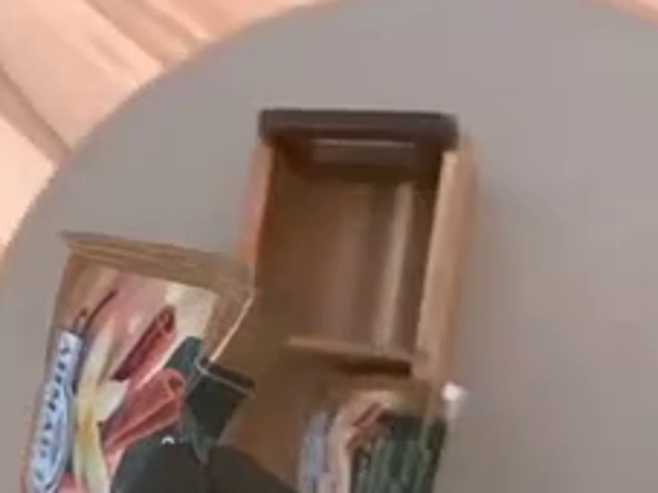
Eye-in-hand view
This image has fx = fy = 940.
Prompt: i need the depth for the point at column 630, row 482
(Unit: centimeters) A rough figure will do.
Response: 36 cm

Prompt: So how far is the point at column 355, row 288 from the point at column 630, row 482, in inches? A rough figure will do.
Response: 5 in

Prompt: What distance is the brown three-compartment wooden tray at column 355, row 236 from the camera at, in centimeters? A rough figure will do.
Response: 40 cm

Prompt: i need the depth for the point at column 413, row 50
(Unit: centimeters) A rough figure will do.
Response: 42 cm

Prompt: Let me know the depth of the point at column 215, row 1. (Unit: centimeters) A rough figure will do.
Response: 45 cm

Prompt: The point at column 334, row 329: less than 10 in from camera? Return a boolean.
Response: False

